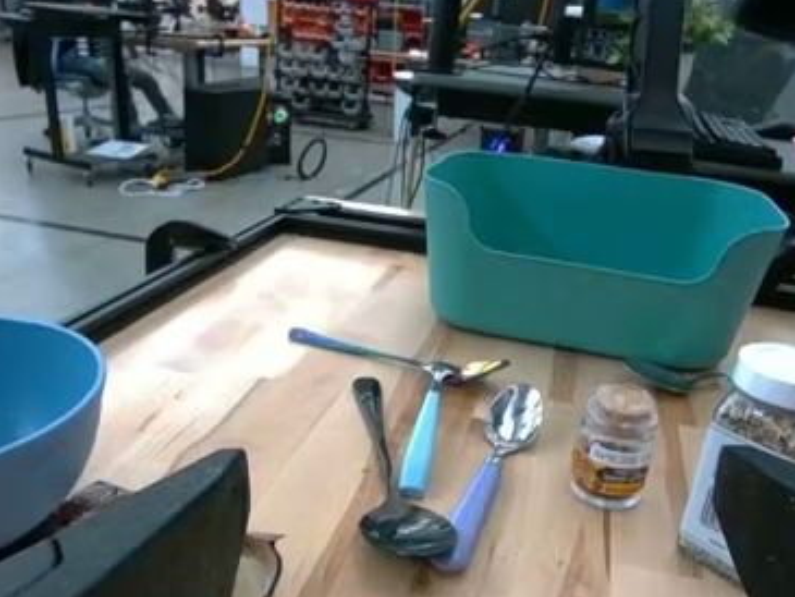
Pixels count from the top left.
Operator: Teleop here, how wide is the small spice jar near (x=615, y=441) so I can set the jaws? Tell me briefly.
Robot: roughly 39 mm
Operator: How long is the small spice jar near (x=615, y=441) physically? Tell me briefly.
Robot: 65 mm, roughly.
